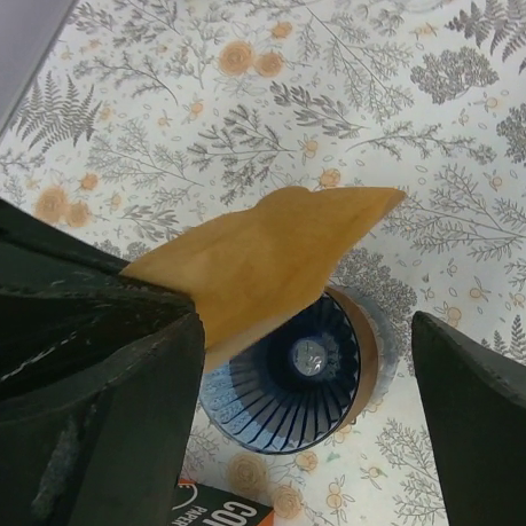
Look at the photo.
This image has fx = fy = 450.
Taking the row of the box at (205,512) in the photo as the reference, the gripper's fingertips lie above it.
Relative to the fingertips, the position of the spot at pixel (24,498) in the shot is lower.
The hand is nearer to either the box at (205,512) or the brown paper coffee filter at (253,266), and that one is the brown paper coffee filter.
